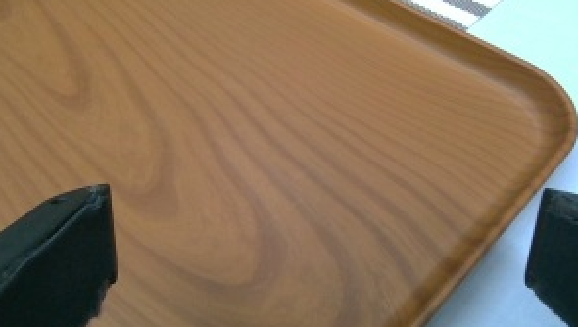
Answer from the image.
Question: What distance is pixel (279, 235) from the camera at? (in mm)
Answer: 150mm

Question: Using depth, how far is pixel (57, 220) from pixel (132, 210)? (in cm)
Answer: 9.1cm

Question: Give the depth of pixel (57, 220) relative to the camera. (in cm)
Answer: 7.1cm

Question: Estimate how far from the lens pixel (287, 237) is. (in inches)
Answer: 5.9in

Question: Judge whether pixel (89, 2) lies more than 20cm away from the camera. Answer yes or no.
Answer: yes

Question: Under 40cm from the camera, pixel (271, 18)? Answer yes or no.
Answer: yes

